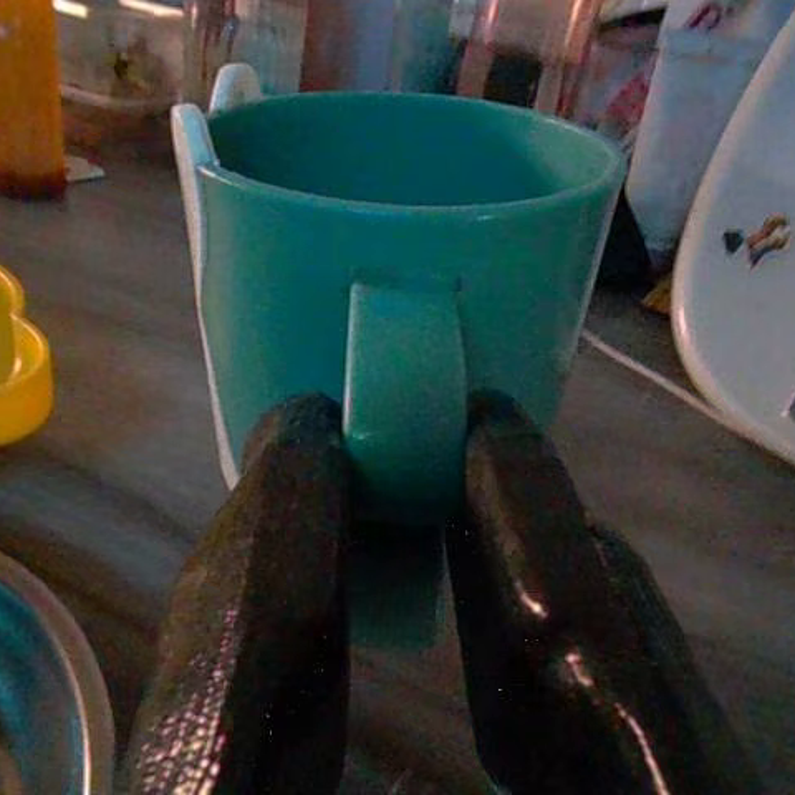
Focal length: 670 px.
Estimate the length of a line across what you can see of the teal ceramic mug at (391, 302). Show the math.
Physical size ≈ 7.1 cm
Edges: (194, 275), (576, 329)
Size in the image = sqrt((576 - 194)^2 + (329 - 275)^2) = 386 px
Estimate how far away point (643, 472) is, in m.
0.27
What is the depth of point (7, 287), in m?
0.22
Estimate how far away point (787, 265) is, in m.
0.28
